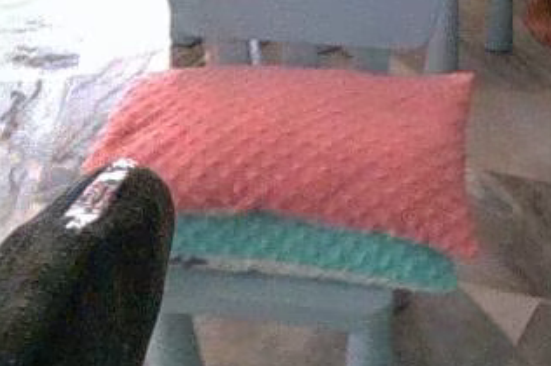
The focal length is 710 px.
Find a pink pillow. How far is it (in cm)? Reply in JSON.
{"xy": [347, 149], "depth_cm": 74.1}
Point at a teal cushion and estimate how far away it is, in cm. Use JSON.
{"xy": [258, 241], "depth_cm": 77.4}
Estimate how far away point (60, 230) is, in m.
0.077
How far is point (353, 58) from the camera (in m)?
0.927
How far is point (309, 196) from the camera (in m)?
0.724
